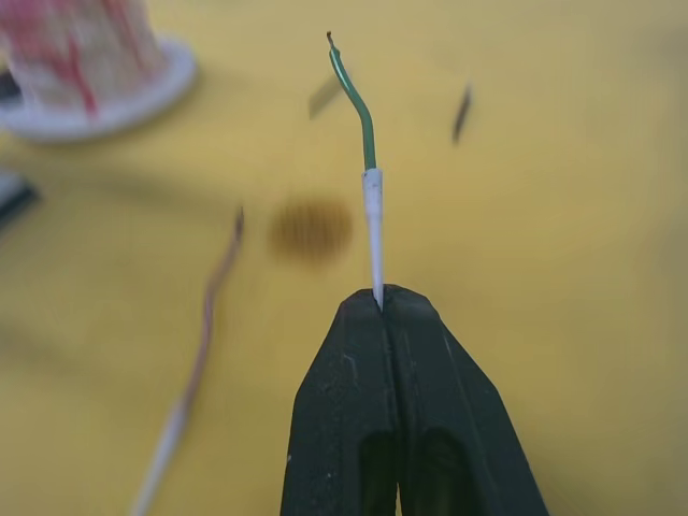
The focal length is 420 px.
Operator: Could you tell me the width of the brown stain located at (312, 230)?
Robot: 3.3 centimeters
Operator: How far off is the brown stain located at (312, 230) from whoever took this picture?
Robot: 17.4 centimeters
